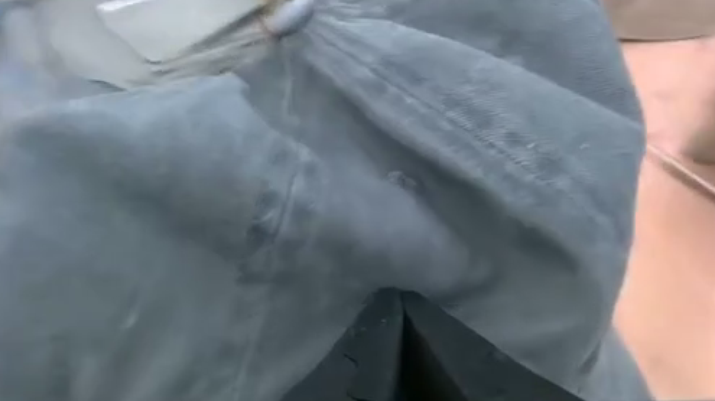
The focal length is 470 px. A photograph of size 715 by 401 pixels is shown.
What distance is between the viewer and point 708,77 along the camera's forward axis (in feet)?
0.894

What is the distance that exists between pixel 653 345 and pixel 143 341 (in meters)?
0.182

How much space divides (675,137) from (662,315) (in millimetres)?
106

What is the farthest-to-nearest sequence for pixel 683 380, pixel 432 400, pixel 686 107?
pixel 686 107, pixel 683 380, pixel 432 400

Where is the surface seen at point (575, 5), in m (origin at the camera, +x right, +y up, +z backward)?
(0.058, 0.052, -0.128)

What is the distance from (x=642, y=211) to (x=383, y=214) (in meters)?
0.160

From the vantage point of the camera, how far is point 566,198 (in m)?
0.113

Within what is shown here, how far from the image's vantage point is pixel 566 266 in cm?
11.2

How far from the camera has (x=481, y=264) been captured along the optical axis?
11.4 cm

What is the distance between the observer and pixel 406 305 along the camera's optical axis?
9.5 centimetres

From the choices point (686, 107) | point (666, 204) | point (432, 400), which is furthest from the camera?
point (686, 107)

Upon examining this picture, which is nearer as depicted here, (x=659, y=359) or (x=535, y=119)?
(x=535, y=119)

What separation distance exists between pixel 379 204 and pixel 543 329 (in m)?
0.051

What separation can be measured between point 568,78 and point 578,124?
15 millimetres

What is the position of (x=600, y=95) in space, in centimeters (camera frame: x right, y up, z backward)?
(6.3, 2.7, -12.4)

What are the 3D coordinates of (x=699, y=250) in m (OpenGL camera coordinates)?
(0.150, -0.022, -0.204)

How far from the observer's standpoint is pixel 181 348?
127mm

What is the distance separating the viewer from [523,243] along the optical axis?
0.367 ft

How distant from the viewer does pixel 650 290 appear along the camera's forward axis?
0.191m

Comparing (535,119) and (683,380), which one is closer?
(535,119)

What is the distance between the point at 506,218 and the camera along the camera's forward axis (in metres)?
0.112

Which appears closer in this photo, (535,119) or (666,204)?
(535,119)
